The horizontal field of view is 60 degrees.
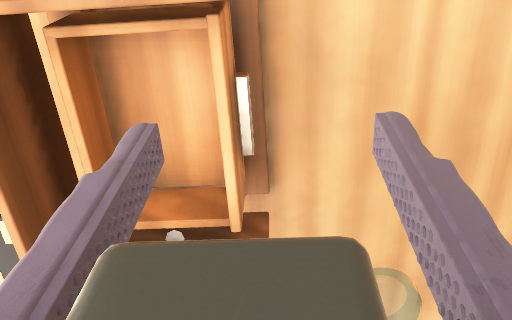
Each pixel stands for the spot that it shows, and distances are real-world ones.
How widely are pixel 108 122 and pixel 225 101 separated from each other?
0.469ft

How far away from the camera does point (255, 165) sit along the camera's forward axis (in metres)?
0.437

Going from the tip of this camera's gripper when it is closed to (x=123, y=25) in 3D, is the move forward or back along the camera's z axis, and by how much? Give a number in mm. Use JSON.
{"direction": "forward", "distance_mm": 122}

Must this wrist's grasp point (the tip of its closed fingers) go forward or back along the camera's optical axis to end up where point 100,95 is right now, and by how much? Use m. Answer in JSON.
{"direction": "forward", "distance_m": 0.198}

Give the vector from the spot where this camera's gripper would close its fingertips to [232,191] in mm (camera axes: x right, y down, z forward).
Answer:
(-22, 33, 176)

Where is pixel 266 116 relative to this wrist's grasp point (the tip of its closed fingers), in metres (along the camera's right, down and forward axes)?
(0.006, -0.033, 0.254)

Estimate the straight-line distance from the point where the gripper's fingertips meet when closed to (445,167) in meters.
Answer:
0.068

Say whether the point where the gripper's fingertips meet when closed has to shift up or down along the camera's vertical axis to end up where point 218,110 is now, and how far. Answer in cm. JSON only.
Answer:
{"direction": "up", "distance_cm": 2.7}

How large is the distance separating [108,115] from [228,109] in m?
0.139

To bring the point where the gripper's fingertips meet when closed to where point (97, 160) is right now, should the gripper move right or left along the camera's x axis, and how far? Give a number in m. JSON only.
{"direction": "left", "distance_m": 0.132}

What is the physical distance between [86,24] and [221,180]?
0.618 feet

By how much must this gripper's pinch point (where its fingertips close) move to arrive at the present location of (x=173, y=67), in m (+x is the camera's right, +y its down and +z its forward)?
(-0.073, -0.069, 0.203)

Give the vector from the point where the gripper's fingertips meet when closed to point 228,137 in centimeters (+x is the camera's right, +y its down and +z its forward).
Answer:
(-2.4, -0.8, 15.3)

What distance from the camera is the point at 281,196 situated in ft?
1.526

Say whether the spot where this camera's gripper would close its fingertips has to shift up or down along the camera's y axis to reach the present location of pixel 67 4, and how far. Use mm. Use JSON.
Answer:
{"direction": "up", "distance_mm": 74}

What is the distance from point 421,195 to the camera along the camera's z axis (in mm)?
113

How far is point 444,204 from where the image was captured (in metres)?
0.107

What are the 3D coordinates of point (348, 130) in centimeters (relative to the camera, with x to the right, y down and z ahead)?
(9.0, -2.9, 42.6)

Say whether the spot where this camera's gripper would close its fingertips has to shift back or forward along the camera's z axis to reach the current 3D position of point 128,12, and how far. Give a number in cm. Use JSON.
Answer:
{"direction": "forward", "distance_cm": 15.3}

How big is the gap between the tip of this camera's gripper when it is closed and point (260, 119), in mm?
246
